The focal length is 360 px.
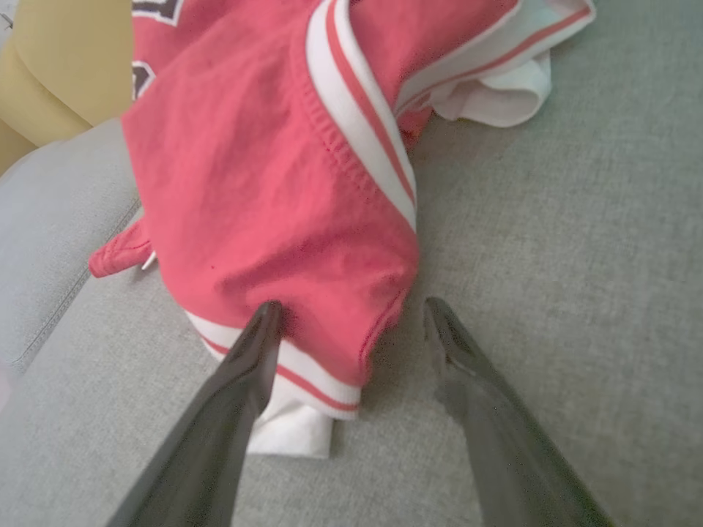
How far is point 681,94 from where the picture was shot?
0.123 metres

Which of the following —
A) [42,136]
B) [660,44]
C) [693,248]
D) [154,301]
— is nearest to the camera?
[693,248]

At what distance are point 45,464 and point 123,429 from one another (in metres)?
0.067

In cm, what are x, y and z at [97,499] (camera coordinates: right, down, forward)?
(-10.5, 9.8, 13.9)

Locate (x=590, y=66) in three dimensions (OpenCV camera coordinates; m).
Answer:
(0.097, -0.080, 0.144)

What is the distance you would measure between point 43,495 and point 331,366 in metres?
0.178

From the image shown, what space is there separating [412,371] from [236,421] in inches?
2.22

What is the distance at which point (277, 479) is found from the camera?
0.109m

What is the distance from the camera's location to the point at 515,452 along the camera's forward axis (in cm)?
5.7

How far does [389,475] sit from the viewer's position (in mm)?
96

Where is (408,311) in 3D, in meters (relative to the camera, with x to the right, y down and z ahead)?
(0.019, 0.016, 0.120)

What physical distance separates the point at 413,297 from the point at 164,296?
5.68 inches

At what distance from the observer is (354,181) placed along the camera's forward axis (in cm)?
10.1

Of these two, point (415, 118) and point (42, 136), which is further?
point (42, 136)

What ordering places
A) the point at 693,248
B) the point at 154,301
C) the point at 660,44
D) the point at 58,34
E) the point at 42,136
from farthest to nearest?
the point at 42,136 → the point at 58,34 → the point at 154,301 → the point at 660,44 → the point at 693,248

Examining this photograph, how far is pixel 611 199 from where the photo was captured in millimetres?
113

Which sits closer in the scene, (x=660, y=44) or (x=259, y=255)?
(x=259, y=255)

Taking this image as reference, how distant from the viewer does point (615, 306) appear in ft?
0.318

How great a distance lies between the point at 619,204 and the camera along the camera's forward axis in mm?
111

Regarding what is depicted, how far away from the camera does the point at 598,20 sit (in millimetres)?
157

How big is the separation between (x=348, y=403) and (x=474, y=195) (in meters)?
0.087

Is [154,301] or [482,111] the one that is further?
[154,301]

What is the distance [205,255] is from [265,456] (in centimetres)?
6.8
